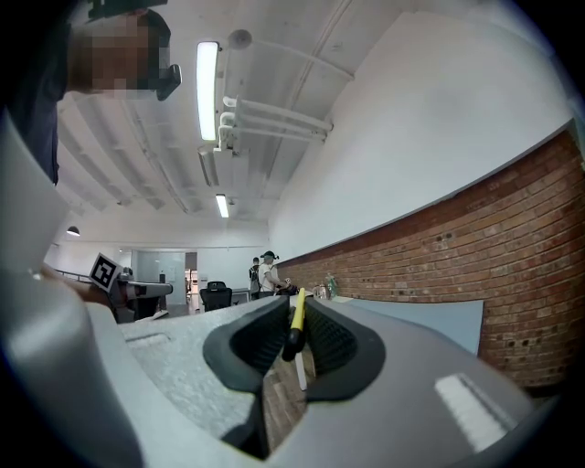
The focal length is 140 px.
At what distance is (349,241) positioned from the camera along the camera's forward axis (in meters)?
1.48

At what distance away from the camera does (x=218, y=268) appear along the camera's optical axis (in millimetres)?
4084

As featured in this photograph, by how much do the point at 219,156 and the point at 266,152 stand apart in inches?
35.03

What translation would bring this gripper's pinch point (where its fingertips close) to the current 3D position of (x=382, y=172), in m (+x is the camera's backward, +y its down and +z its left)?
(-0.816, -0.511, -0.687)

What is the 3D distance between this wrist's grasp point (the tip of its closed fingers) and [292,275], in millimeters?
3191

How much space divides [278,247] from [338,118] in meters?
3.19

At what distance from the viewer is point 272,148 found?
2.20 meters

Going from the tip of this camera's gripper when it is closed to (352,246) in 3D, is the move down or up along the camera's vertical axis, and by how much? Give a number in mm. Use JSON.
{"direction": "down", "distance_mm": 109}

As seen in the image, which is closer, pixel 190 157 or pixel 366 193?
pixel 366 193

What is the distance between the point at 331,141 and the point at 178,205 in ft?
14.44

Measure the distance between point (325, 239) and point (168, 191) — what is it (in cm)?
397.8

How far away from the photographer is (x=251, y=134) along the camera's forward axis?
1.89 m

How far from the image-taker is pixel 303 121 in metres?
1.35

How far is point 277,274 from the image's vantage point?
4.48m

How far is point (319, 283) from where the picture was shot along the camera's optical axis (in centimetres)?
206.3

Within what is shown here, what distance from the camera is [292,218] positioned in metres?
2.73

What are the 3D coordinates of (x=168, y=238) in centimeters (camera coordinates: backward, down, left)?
(-378.4, 22.7, 428.7)

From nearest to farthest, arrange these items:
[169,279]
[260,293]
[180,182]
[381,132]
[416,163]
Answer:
[416,163] → [381,132] → [260,293] → [180,182] → [169,279]

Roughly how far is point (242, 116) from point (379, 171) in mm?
1491

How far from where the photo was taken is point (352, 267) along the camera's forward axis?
4.713 ft

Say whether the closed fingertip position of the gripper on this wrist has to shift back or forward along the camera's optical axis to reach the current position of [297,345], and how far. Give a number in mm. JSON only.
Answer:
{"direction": "back", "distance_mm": 29}

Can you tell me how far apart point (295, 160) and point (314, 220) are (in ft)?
4.14

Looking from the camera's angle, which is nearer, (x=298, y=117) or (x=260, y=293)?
(x=298, y=117)

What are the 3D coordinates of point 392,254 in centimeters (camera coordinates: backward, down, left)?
(-99.7, 19.0, -80.6)

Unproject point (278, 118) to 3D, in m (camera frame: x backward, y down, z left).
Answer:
(-1.458, -1.422, 0.202)

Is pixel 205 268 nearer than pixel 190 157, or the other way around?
pixel 190 157

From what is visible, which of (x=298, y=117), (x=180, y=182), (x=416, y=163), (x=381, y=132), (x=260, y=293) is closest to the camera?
(x=416, y=163)
